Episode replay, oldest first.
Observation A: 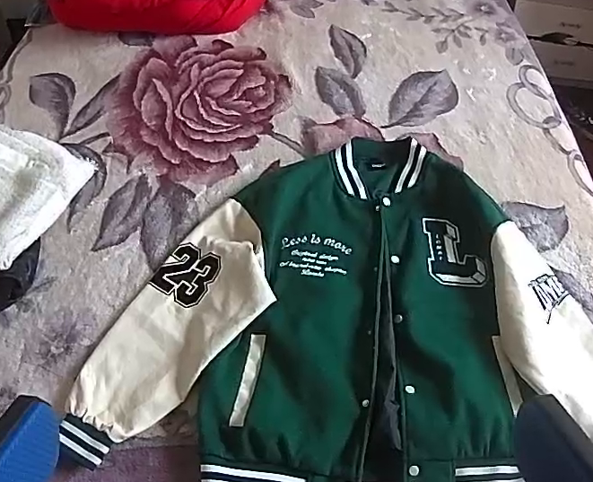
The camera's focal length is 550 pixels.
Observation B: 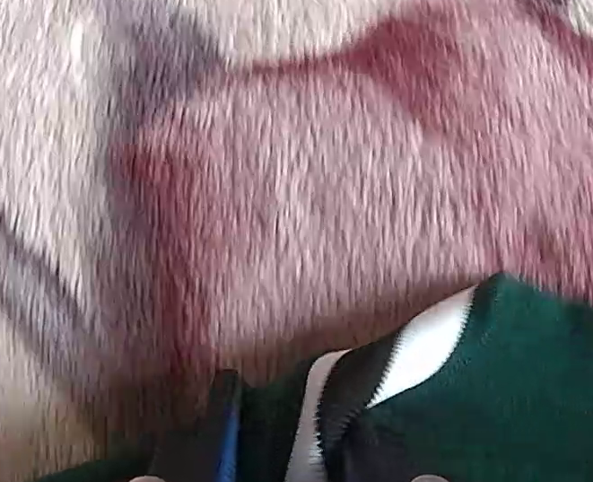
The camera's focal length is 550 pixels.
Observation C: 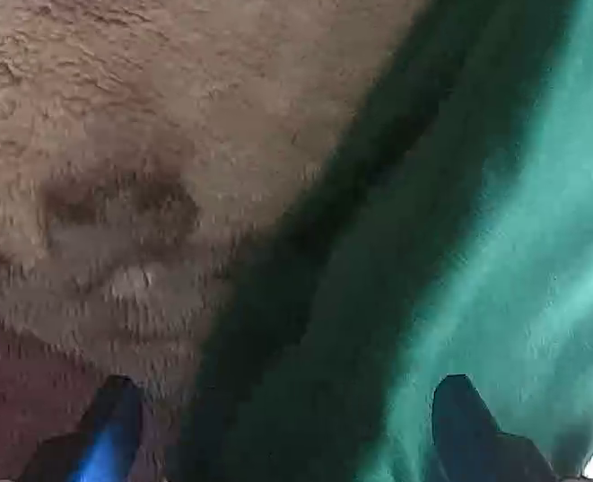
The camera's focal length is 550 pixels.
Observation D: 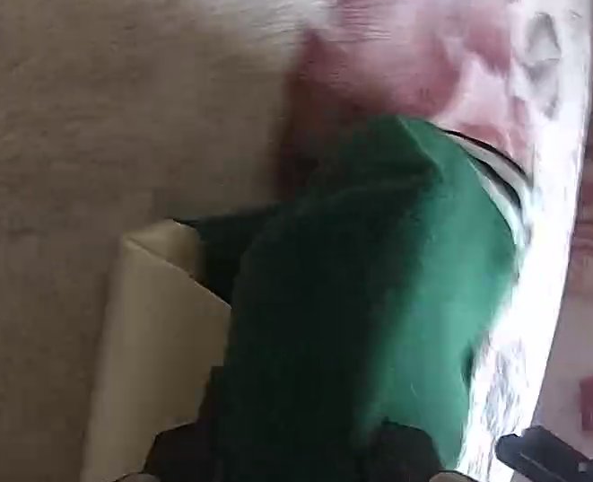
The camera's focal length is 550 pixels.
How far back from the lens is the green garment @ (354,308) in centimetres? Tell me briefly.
Maybe 11.2 cm.

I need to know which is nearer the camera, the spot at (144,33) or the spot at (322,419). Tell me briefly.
Closer: the spot at (322,419)

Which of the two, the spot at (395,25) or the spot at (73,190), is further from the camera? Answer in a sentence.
My answer is the spot at (395,25).

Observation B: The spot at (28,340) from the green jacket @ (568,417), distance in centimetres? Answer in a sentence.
I'd say 14.3 cm.

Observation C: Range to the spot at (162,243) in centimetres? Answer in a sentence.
That's 14.9 cm.

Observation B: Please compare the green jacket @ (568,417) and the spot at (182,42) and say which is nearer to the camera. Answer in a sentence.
The nearer one is the green jacket @ (568,417).

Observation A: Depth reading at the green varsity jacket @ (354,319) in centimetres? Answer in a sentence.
The depth is 83.0 cm.

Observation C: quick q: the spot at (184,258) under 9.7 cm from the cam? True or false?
false

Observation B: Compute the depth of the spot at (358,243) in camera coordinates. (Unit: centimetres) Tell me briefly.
Close to 13.6 cm.

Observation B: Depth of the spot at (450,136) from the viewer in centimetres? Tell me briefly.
13.7 cm or so.

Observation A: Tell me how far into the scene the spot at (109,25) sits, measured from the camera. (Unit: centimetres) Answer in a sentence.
The spot at (109,25) sits about 128.4 cm away.

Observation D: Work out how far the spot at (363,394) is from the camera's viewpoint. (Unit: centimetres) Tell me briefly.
Depth: 10.4 cm.

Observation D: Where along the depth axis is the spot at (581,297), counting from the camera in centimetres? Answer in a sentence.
I'd say 145.6 cm.

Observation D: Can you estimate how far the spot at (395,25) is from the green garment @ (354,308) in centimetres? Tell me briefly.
About 19.0 cm, straight-line.

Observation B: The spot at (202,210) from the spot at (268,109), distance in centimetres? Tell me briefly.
Around 3.2 cm, point to point.

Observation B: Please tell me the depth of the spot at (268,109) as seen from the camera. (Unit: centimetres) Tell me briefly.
About 14.4 cm from the camera.

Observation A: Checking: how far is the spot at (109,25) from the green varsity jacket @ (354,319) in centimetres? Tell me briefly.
approx 98.8 cm

